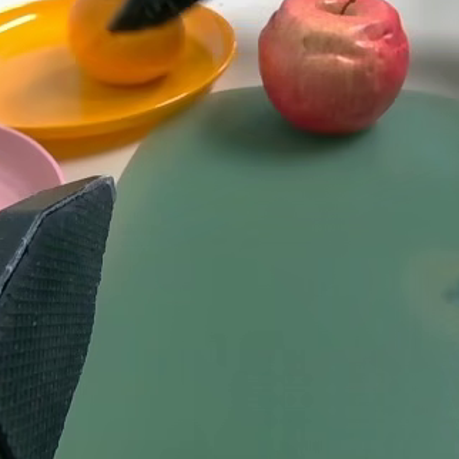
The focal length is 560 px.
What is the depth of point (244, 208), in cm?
26.5
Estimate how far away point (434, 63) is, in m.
0.379
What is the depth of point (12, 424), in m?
0.062
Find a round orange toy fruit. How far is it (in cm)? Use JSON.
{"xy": [123, 59], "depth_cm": 33.6}
